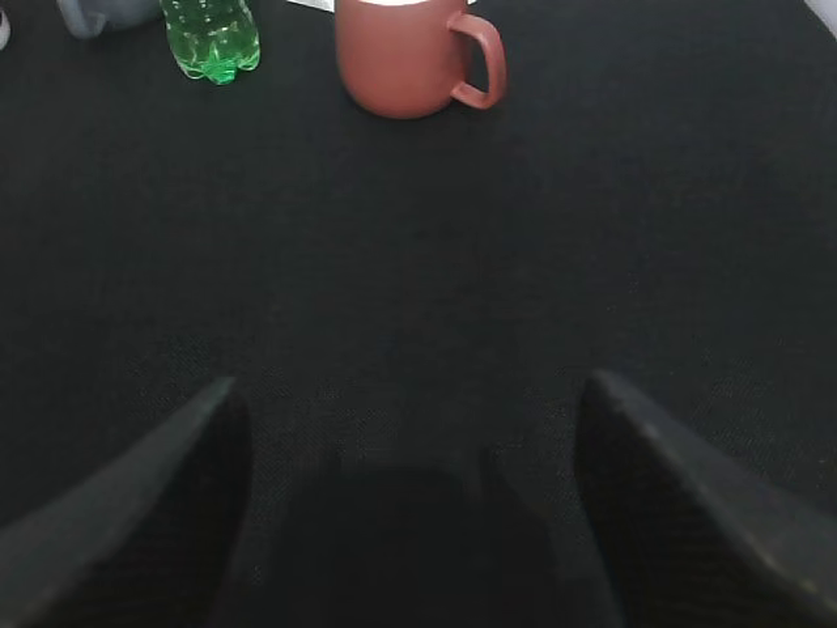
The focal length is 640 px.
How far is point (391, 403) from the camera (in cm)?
25.5
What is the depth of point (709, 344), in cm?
26.4
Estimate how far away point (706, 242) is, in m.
0.292
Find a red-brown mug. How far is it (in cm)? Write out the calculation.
Position in the image: (407, 58)
Endpoints: (336, 59), (505, 59)
Size in pixels = 505 - 336 = 169 px
Real size ≈ 9.1 cm
Distance from the camera = focal length · real size / size in pixels = 640 · 9.1 / 169 = 34.5 cm
